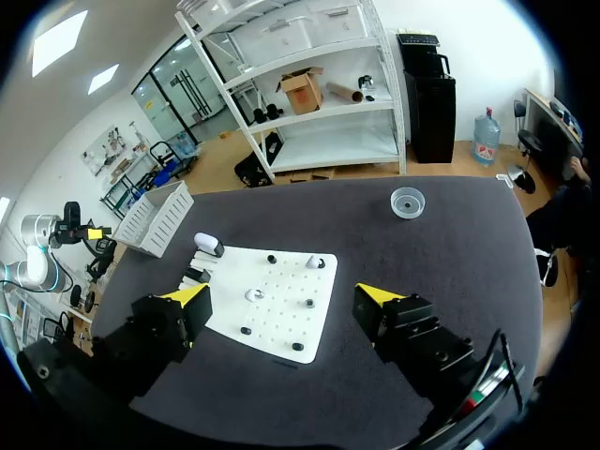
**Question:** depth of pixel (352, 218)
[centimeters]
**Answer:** 32.2 cm

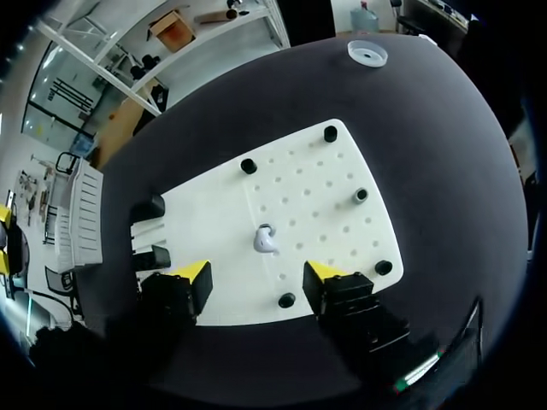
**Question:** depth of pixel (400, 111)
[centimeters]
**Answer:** 14.3 cm

